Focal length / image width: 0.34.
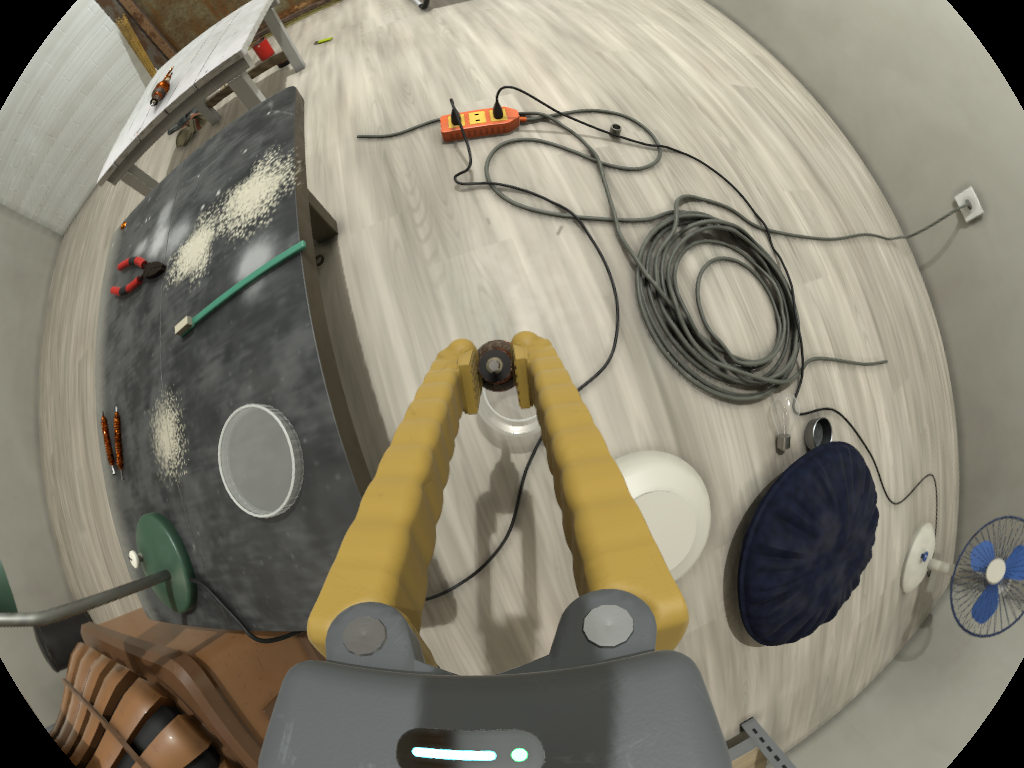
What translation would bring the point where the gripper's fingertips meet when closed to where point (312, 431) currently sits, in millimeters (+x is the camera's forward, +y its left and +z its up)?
(9, 146, -49)

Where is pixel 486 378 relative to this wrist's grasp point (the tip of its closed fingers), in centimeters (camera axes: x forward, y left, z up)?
(-1.2, 0.6, -0.8)

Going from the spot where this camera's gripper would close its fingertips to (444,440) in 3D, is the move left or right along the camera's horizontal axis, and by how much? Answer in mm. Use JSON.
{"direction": "left", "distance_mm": 19}

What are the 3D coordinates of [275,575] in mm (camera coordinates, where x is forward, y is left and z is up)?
(228, 210, -170)

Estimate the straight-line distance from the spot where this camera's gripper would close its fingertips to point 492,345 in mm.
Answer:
21

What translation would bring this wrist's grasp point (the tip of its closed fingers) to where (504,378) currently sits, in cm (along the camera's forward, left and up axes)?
(-1.2, -0.6, -0.8)

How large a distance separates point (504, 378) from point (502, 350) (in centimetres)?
1.8

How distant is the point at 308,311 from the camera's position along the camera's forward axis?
0.834ft

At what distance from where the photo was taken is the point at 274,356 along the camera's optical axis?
0.251 m

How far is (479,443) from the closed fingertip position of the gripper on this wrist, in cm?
31.2

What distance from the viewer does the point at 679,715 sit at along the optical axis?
0.088 ft

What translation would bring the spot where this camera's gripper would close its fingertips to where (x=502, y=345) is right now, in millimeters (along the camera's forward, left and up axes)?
(14, -4, 16)

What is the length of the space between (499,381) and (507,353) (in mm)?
24

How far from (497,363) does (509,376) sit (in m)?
0.037

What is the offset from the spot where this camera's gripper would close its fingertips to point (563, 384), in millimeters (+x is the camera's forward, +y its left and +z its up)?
(-73, -34, -12)

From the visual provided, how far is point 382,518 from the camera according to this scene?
0.088 metres

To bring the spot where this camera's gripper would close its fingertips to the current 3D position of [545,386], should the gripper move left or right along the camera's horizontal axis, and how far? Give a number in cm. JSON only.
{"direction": "right", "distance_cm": 2.6}

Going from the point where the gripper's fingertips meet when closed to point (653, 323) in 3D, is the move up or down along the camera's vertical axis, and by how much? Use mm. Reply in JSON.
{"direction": "up", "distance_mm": 87}

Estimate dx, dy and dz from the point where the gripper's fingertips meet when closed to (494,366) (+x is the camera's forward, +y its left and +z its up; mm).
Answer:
(-25, 0, -1)

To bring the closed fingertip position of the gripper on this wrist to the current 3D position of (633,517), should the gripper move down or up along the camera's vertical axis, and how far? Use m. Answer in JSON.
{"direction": "down", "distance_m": 0.045}
